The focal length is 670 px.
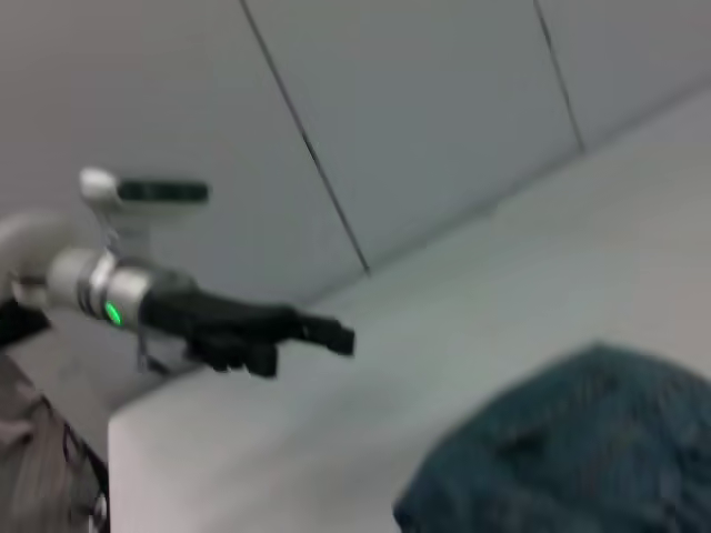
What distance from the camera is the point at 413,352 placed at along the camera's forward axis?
2.211ft

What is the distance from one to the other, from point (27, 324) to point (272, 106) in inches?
40.73

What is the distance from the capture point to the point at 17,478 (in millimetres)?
2524

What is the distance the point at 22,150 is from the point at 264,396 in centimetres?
39.9

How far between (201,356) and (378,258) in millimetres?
481

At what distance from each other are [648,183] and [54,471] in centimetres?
232.1

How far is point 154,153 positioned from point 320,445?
43.4 cm

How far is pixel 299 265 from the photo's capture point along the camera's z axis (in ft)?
3.029

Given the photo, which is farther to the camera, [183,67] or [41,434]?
[41,434]

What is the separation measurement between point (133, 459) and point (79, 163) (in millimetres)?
348

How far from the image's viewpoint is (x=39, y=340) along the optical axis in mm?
1587

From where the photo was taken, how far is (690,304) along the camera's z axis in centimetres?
54.4

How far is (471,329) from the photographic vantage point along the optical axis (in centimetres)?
66.8

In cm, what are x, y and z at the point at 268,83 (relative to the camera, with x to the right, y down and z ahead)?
(-11.8, -23.1, 84.6)

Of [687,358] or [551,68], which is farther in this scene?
[551,68]

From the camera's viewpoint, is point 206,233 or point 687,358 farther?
point 206,233

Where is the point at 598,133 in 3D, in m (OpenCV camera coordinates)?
(0.354, -0.202, 1.018)

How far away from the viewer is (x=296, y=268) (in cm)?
92.3

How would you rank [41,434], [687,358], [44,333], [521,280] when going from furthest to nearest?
[41,434] → [44,333] → [521,280] → [687,358]

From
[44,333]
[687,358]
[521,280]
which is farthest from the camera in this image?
[44,333]

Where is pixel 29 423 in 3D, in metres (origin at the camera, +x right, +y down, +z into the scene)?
(-1.475, 0.690, 3.008)

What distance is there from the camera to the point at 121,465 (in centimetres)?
72.3

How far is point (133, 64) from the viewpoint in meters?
0.793
